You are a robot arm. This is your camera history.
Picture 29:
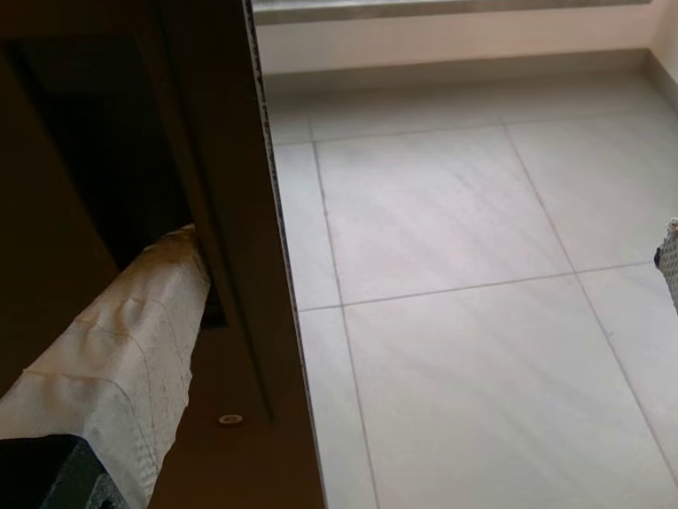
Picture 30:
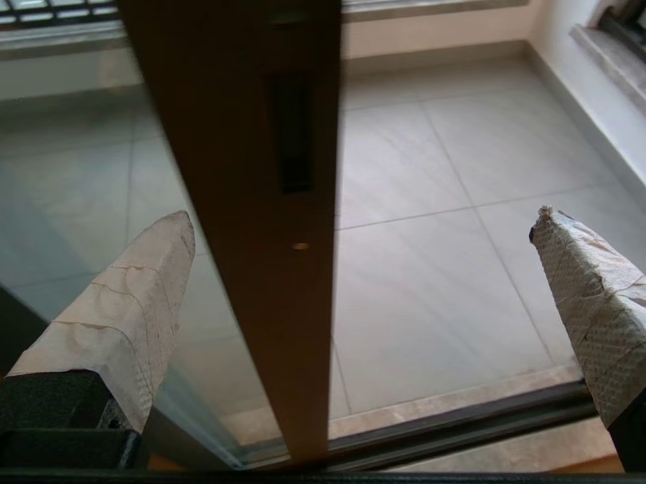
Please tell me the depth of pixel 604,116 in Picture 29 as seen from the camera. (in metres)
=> 1.82 m
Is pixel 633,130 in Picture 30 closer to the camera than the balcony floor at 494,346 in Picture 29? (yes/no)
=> No
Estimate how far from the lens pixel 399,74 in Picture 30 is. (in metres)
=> 1.98 m
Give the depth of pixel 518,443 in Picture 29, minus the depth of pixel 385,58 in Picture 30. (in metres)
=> -0.81 m
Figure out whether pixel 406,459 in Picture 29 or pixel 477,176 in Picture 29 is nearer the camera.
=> Pixel 406,459 in Picture 29
